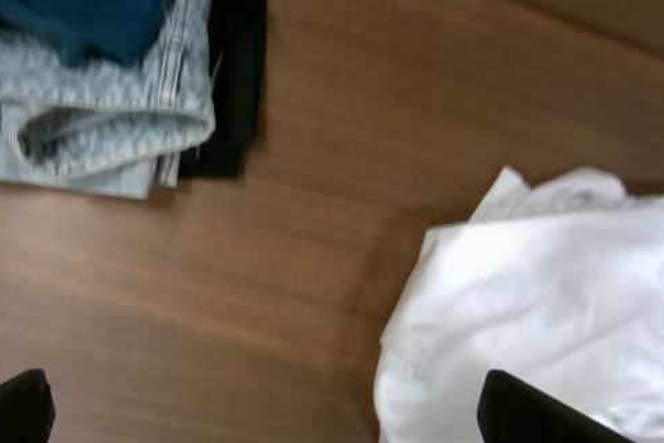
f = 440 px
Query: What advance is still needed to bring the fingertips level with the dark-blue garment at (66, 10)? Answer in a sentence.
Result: The fingertips would come level with the dark-blue garment at (66, 10) after a forward move of 23.0 centimetres.
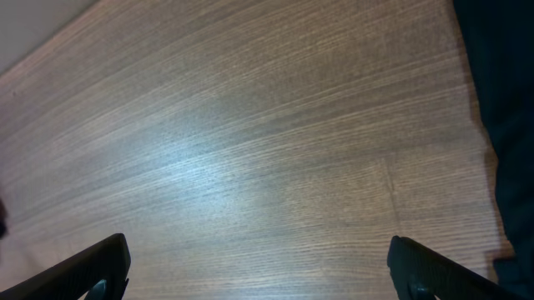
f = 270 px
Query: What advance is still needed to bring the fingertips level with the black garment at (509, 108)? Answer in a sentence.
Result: The fingertips would come level with the black garment at (509, 108) after a forward move of 11.9 centimetres.
